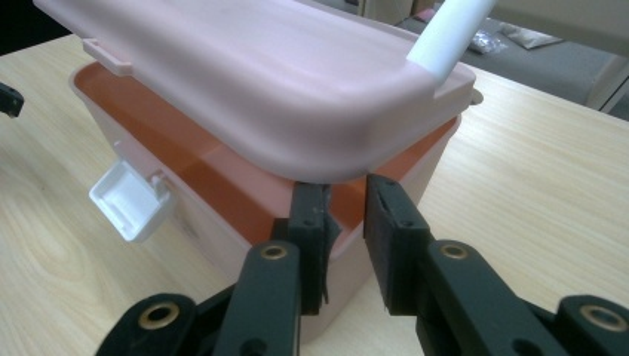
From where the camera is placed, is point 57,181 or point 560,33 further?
point 560,33

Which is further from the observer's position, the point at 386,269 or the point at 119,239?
the point at 119,239

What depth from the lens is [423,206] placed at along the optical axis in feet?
1.014

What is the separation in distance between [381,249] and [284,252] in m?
0.026

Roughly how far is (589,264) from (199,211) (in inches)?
12.65

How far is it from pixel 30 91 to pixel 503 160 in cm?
58.2

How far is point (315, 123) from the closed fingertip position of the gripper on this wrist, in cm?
3.3

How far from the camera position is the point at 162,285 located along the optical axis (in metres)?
0.247

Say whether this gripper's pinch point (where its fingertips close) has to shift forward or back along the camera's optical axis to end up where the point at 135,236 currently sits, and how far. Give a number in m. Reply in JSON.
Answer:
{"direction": "forward", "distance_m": 0.046}

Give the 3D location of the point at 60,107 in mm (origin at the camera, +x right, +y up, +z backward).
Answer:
(-309, 85, -388)

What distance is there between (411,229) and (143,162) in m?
0.140

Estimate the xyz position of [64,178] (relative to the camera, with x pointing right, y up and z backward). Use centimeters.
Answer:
(-24.6, -0.1, -31.6)

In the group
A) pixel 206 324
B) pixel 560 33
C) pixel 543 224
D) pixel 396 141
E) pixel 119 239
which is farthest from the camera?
pixel 560 33

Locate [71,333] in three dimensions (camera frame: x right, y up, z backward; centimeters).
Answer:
(-16.9, -10.9, -22.4)

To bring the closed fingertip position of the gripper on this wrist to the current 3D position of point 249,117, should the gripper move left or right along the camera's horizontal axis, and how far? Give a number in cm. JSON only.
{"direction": "left", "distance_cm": 2.8}

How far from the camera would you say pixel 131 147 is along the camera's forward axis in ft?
0.547

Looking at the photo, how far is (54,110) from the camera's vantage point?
38.5cm

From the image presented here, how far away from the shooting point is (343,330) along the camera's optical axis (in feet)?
0.760

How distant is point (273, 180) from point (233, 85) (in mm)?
226

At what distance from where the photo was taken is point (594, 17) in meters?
1.229

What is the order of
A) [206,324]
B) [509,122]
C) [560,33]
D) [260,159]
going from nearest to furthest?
[206,324], [260,159], [509,122], [560,33]

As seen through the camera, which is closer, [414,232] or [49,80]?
[414,232]

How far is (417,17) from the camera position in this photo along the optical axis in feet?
6.992

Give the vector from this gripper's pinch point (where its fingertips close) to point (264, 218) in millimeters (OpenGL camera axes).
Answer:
(-53, -30, -177)

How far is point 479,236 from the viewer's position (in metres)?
0.289

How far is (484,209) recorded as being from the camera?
1.015 feet
